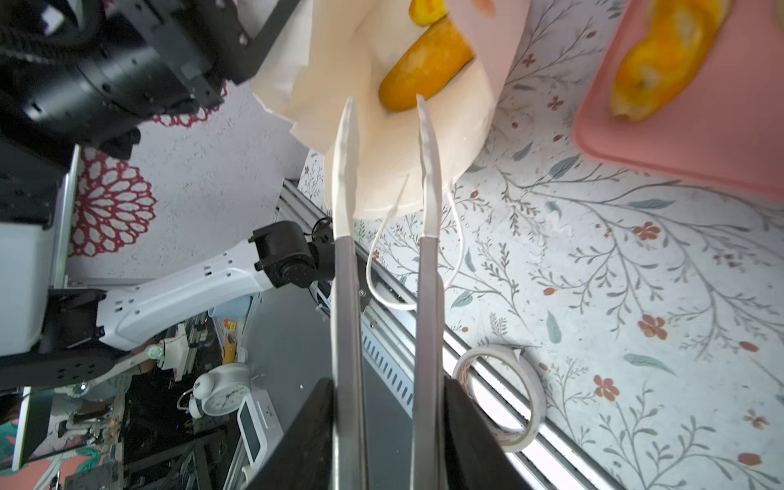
For the TCP to reach the pink tray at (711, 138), what translation is needed in the TCP frame? Answer in mm. Number only. Positive means left and down and forward.
(-251, -57, +156)

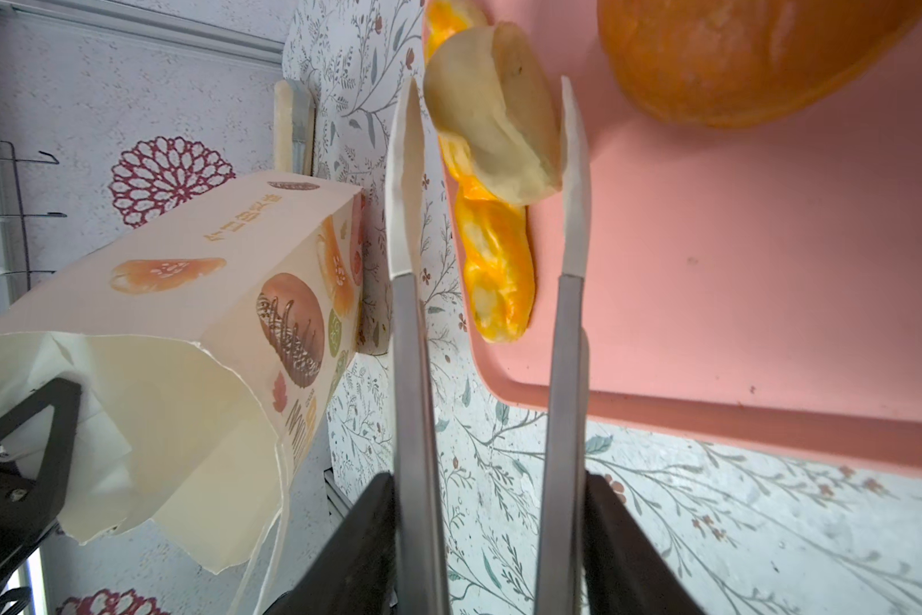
For the TCP to reach the pink tray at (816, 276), what translation is needed in the TCP frame? Answer in mm. Number only. Use signs: + is left and down and forward.
(-107, -32, +48)

